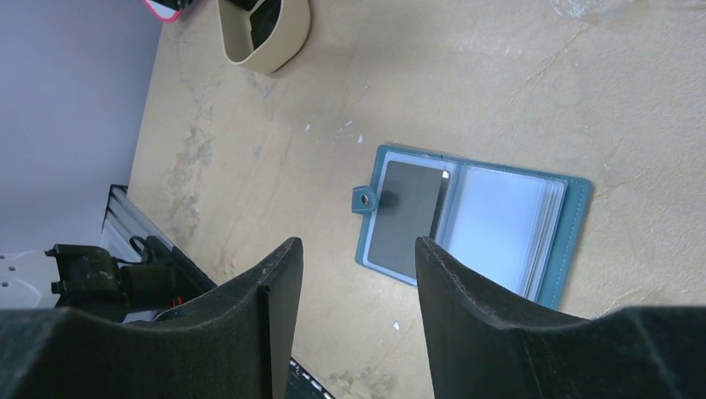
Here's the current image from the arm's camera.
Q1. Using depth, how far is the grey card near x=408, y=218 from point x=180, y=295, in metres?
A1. roughly 0.37 m

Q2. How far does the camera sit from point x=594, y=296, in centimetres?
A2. Approximately 21 cm.

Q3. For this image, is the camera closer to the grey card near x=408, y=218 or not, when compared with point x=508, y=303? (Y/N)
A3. N

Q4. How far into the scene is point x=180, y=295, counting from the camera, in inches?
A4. Roughly 20 in.

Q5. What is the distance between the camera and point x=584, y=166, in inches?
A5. Point x=584, y=166 sits about 9 in away.

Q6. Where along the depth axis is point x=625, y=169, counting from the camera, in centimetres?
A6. About 21 cm.

